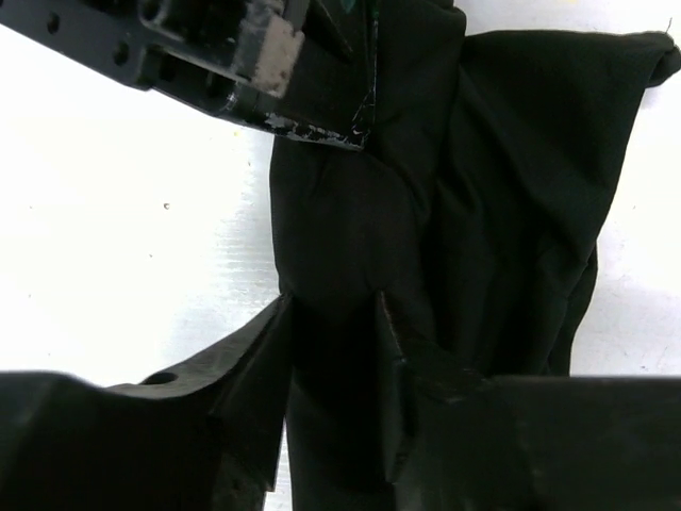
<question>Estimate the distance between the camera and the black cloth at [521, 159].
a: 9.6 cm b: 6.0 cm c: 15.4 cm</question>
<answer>c</answer>
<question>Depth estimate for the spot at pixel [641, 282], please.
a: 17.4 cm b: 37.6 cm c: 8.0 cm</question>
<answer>a</answer>
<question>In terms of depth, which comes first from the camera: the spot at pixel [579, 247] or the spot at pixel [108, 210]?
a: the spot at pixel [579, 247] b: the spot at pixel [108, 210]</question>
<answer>a</answer>
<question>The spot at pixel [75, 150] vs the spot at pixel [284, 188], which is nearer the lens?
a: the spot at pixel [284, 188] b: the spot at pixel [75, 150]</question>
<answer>a</answer>
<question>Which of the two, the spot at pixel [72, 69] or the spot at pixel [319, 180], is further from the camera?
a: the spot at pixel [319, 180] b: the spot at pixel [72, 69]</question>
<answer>b</answer>
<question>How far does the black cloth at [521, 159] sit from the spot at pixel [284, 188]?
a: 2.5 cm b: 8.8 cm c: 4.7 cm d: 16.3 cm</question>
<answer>b</answer>
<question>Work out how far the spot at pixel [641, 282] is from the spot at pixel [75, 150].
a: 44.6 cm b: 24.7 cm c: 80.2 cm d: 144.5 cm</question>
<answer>b</answer>
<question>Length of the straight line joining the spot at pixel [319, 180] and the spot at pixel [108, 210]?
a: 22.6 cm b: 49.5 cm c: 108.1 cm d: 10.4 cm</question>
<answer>d</answer>
